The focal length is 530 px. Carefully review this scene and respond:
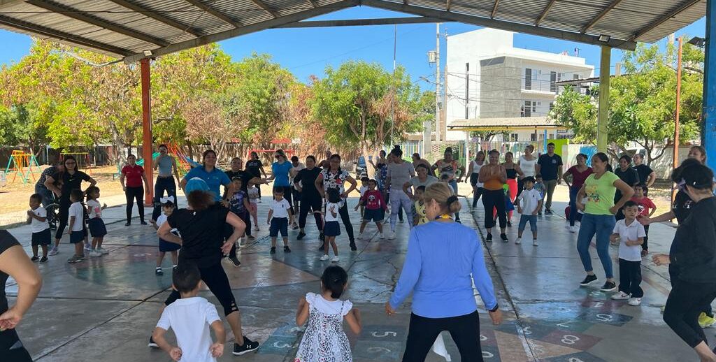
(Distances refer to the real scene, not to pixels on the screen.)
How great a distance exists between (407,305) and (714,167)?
13.8 ft

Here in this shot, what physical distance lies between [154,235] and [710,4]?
32.3 ft

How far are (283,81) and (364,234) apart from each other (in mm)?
29767

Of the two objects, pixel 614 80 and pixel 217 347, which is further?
pixel 614 80

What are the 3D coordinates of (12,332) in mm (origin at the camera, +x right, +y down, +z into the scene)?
(-1665, 729, 2549)

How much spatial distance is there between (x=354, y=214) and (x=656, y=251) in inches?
279

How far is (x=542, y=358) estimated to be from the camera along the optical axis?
4.39m

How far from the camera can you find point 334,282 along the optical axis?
11.0 ft

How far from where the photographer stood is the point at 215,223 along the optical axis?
4.22 m

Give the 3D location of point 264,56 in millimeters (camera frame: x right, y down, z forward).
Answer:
(-7373, -9803, 41812)

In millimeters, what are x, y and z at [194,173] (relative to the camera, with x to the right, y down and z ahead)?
(-2248, -101, 7289)

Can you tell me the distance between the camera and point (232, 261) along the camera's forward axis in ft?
26.4

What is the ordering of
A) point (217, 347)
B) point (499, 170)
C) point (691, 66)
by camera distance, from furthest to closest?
point (691, 66) → point (499, 170) → point (217, 347)

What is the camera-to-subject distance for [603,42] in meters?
12.0

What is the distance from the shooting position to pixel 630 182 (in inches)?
332

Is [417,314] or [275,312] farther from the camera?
[275,312]

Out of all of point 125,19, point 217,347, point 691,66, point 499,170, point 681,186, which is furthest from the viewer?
point 691,66

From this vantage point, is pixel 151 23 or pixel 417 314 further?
pixel 151 23

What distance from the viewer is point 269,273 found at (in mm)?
7375

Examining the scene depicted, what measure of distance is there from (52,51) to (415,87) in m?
18.6

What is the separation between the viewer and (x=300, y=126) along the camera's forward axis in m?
34.5

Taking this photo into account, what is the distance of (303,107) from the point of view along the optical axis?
35.2m

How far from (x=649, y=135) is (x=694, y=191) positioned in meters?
17.9
